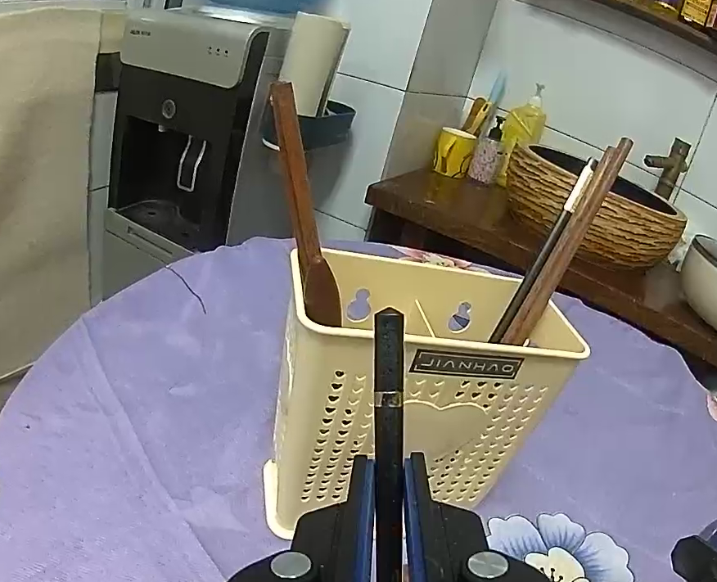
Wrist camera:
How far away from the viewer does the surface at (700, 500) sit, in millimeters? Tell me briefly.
The surface at (700, 500) is at a depth of 350 millimeters.
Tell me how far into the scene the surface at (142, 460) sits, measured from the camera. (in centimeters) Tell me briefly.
Measured from the camera, the surface at (142, 460) is 28.7 centimeters away.
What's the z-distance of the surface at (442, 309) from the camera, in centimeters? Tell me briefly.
The distance from the camera to the surface at (442, 309) is 27.8 centimeters.
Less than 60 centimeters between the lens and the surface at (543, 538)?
yes
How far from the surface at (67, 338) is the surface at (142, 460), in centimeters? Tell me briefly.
Measured in 3D, the distance from the surface at (142, 460) to the surface at (67, 338) is 14.5 centimeters.
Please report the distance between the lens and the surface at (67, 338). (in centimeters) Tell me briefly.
Measured from the camera, the surface at (67, 338) is 36.4 centimeters away.
